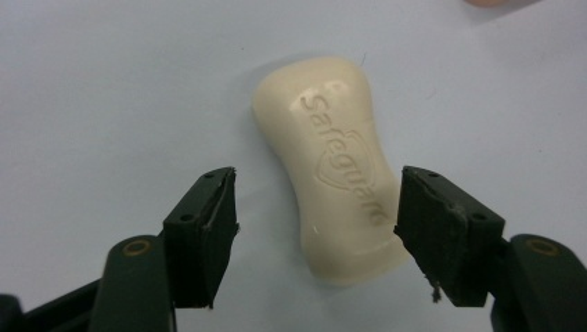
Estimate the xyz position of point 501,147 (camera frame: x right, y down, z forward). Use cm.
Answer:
(11.3, -1.0, 16.2)

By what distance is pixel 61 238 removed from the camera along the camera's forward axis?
12.4cm

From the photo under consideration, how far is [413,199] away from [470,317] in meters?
0.106

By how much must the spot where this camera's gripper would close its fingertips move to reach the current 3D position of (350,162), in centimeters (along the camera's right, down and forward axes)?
(1.3, -0.9, 0.7)

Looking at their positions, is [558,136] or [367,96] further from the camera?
[558,136]

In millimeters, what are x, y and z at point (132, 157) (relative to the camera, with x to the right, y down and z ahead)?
(-71, -4, 131)

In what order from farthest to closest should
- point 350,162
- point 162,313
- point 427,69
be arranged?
point 427,69 → point 350,162 → point 162,313

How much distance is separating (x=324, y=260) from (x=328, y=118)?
5.7cm

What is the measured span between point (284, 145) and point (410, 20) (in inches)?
4.02

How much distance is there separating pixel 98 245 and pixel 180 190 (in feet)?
0.132

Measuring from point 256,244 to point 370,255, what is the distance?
5.1cm

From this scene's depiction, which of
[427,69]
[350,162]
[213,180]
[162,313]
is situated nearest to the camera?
[162,313]

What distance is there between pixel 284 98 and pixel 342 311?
0.101 m

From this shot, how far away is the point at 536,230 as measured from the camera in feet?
0.529

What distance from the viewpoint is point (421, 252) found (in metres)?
0.085

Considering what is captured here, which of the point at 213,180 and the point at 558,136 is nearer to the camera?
the point at 213,180

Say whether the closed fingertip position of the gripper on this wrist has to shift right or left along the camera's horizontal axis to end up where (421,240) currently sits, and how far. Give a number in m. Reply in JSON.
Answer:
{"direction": "right", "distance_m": 0.027}

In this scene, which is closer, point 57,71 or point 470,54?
point 57,71

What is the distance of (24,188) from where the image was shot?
12.3 cm

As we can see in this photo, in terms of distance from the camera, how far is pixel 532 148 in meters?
0.165

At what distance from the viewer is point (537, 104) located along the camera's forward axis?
16.8 centimetres

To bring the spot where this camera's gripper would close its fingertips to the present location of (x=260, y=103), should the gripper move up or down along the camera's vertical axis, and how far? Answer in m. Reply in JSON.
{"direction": "up", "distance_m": 0.034}

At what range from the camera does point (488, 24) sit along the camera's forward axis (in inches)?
6.60

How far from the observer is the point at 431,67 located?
6.25 inches

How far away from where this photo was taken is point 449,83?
0.160 meters

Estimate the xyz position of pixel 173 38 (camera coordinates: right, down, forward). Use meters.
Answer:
(-0.055, -0.059, 0.137)

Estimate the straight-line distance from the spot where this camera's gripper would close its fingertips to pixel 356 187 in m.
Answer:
0.016
